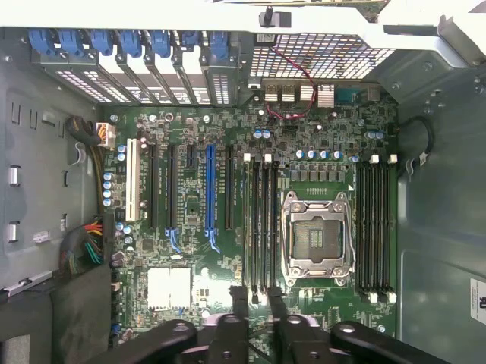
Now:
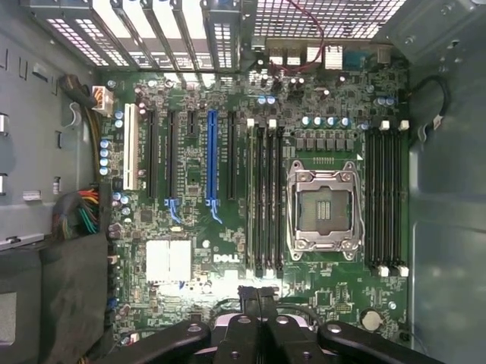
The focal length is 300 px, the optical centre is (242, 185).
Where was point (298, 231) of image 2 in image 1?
[292, 259]
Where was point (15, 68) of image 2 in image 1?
[26, 121]
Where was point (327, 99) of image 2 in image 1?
[320, 133]
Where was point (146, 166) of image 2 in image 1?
[147, 197]
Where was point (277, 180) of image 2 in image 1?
[272, 210]
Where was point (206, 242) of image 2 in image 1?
[205, 269]
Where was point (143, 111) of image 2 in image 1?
[144, 146]
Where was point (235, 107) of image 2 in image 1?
[232, 140]
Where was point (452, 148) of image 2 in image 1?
[436, 186]
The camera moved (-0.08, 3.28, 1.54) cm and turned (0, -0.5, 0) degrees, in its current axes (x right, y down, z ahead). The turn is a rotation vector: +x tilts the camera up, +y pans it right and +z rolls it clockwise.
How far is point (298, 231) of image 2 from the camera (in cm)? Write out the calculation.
Same point in image 1: (292, 259)
Lens distortion: small
With the camera's turn undone = (292, 259) rotated by (0, 0.5, 0) degrees = (295, 259)
Shift in y = 259 - 231 = 28 px
Pixels from centre = 259 - 185 = 74 px
Depth = (focal length × move down - pixels from centre × move ahead) / shift = (300 × 3.28 - 74 × 1.54) / 28 = (984 - 113.96) / 28 = 870.04 / 28 = 31.1 cm
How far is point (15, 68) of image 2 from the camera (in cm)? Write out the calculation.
Same point in image 1: (26, 121)
Lens distortion: small
With the camera's turn undone = (26, 121) rotated by (0, 0.5, 0) degrees = (30, 121)
Shift in y = 121 - 68 = 53 px
Pixels from centre = 121 - 185 = -64 px
Depth = (focal length × move down - pixels from centre × move ahead) / shift = (300 × 3.28 - (-64) × 1.54) / 53 = (984 - (-98.56)) / 53 = 1082.56 / 53 = 20.4 cm
